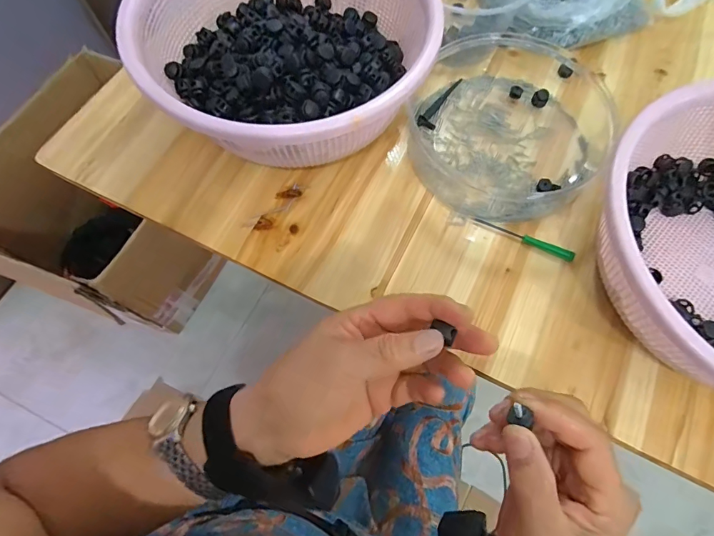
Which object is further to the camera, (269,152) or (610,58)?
(610,58)

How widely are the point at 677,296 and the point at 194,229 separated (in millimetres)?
452

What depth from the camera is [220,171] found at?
1.442 feet

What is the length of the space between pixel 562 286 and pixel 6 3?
1.114m

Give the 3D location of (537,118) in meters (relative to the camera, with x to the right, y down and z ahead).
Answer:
(0.201, -0.165, 0.441)

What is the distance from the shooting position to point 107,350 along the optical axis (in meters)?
1.160

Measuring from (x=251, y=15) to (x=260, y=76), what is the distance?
137mm

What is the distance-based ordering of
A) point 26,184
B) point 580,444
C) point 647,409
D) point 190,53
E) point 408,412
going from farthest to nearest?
point 26,184
point 408,412
point 190,53
point 647,409
point 580,444

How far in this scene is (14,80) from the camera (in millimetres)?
946

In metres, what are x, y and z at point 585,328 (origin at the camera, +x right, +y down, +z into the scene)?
(0.206, 0.054, 0.356)

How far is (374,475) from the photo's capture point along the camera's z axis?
0.578 m

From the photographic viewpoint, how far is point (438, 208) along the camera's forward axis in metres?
0.407

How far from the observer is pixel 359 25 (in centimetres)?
45.0

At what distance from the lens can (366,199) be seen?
41.6 cm

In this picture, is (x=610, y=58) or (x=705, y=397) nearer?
(x=705, y=397)

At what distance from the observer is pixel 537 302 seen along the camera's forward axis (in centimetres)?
36.5

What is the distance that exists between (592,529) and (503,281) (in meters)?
0.211

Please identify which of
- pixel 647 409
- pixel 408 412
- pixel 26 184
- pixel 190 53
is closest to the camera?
pixel 647 409

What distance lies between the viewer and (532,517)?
0.203 meters

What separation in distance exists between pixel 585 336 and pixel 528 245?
0.319ft

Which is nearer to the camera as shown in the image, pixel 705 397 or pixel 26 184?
pixel 705 397

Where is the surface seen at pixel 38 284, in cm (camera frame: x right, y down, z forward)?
(-80.1, 4.2, 112.2)

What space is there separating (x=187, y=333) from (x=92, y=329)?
0.234 meters
